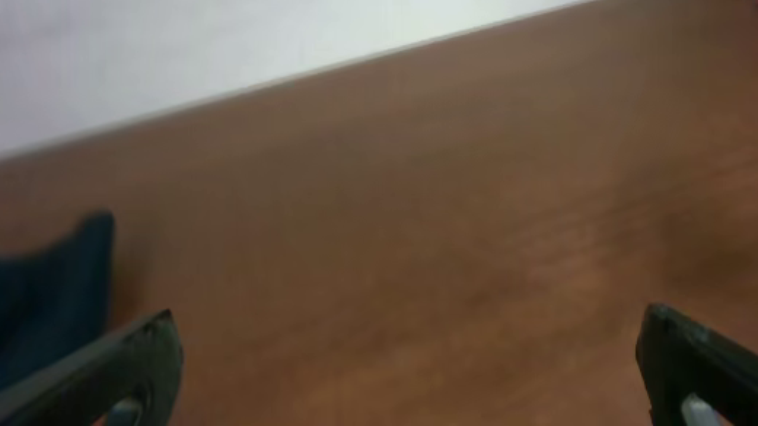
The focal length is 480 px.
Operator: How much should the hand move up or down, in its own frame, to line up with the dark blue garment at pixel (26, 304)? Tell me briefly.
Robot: Go 0.128 metres down.
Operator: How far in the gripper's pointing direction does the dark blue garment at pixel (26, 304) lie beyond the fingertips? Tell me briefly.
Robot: Roughly 0.146 metres.
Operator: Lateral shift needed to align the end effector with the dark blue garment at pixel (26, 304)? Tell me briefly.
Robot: It comes to 0.233 metres left.
